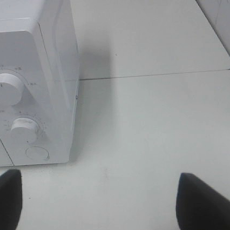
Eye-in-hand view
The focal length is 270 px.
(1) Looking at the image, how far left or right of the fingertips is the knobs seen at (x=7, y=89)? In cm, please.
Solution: Left by 10.3 centimeters
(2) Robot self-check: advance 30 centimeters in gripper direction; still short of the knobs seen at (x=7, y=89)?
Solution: No
